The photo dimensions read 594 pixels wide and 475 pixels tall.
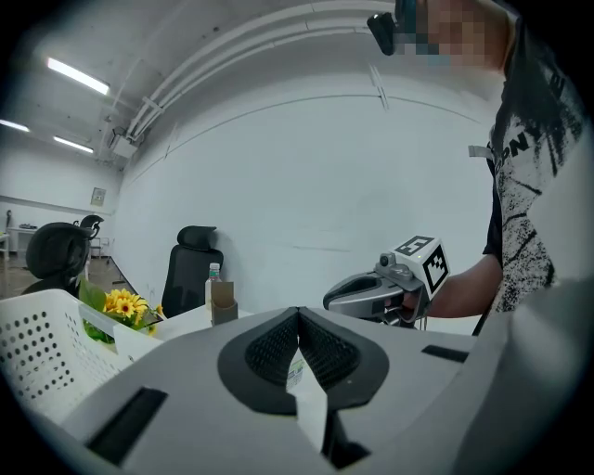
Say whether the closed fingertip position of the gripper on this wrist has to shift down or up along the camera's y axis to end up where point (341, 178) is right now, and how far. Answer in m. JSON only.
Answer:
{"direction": "up", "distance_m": 0.386}

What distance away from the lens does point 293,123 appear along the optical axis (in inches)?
32.28

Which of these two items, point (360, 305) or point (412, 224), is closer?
point (360, 305)

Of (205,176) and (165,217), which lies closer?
(205,176)

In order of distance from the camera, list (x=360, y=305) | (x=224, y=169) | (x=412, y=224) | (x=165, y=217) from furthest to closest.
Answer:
(x=165, y=217) → (x=224, y=169) → (x=412, y=224) → (x=360, y=305)

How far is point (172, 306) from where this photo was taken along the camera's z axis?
0.739m

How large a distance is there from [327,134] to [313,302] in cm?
100.6

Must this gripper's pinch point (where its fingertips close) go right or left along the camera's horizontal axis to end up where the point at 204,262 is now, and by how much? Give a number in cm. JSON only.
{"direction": "left", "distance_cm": 59.4}

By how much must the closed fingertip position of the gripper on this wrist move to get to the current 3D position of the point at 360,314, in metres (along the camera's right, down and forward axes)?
(0.076, 0.046, 0.051)

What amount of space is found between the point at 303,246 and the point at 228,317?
0.489 metres

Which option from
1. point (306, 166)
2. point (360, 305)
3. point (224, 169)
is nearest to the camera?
point (360, 305)

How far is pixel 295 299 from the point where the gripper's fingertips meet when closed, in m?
0.697

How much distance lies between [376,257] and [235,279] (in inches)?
33.52

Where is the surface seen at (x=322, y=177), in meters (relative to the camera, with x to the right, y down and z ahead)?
(0.148, -0.346, 0.746)

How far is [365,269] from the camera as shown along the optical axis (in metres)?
0.655

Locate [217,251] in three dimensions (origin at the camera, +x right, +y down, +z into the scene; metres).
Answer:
(-0.483, 0.080, 0.796)

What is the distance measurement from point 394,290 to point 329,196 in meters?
0.645

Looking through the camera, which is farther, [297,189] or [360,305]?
[297,189]

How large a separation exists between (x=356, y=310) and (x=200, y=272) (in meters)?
0.943

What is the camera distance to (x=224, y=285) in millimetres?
465

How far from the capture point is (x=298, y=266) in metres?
0.752

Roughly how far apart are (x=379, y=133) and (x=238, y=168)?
965 millimetres

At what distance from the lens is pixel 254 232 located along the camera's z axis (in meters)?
0.842

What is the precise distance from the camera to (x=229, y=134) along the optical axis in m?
0.988

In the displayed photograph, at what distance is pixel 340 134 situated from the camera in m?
0.728

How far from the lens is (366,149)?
0.682m

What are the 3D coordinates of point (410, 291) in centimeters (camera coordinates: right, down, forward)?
(14.9, 6.9, 14.7)
